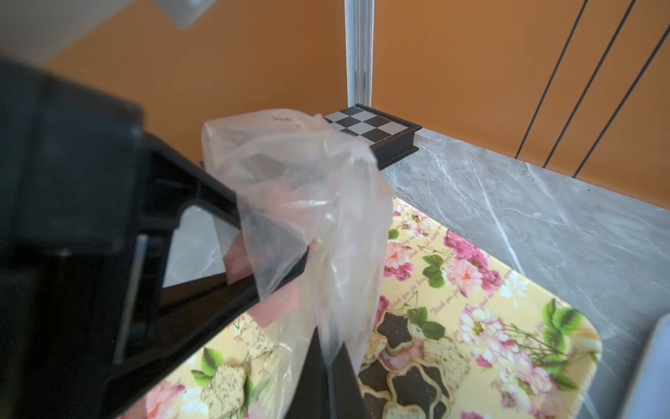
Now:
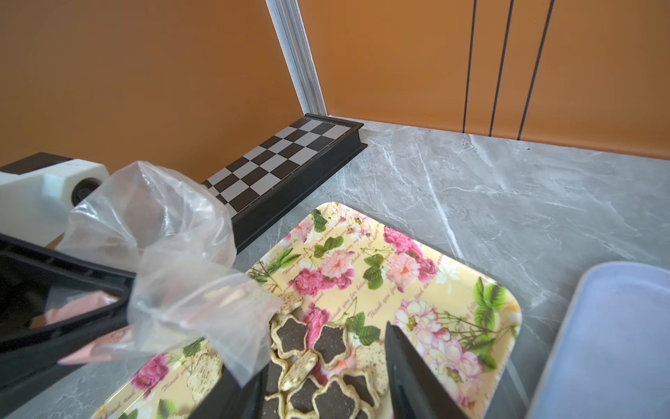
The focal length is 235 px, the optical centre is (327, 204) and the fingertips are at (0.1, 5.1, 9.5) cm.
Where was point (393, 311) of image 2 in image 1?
[457, 313]
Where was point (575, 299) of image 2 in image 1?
[657, 341]
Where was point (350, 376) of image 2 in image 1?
[424, 365]
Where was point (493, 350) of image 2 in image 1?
[568, 371]
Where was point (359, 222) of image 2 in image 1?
[417, 220]
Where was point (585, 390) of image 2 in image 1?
out of view
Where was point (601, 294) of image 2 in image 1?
out of view
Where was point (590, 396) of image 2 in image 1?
out of view
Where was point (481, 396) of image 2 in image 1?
[563, 412]
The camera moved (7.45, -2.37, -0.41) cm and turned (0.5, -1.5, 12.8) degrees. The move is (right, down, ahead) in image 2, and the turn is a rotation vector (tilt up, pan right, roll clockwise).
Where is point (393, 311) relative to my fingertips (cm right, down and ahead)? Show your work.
Match in image 1: (457, 313)
Lens distortion: small
Corrected for the turn = (457, 313) rotated by (-0.5, 1.5, -12.8) degrees = (487, 284)
Parallax in x = 487 - 393 = 94 px
Pixels from centre = 487 - 327 = 160 px
Depth = (focal length * move right - pixels from centre * move ahead) / parallax = (235 * 7.45 - 160 * (-0.41)) / 94 = (1750.75 - (-65.6)) / 94 = 1816.35 / 94 = 19.3 cm
Right of the camera ~ 5.5 cm
Down from the camera ~ 8.2 cm
From the fingertips = (right, down, depth) - fingertips = (5.5, 8.2, 19.3) - (0.1, 5.1, 9.5) = (5.4, 3.1, 9.8) cm
Between the fingers? no
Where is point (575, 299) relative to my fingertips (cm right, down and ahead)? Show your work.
Match in image 1: (657, 341)
Lens distortion: small
Corrected for the turn = (657, 341) rotated by (-0.5, 1.5, -12.8) degrees = (701, 269)
Parallax in x = 701 - 575 = 126 px
Pixels from centre = 701 - 327 = 374 px
Depth = (focal length * move right - pixels from centre * move ahead) / parallax = (235 * 7.45 - 374 * (-0.41)) / 126 = (1750.75 - (-153.34)) / 126 = 1904.09 / 126 = 15.1 cm
Right of the camera ~ 16.0 cm
Down from the camera ~ 5.7 cm
From the fingertips = (right, down, depth) - fingertips = (16.0, 5.7, 15.1) - (0.1, 5.1, 9.5) = (15.9, 0.6, 5.6) cm
Between the fingers? no
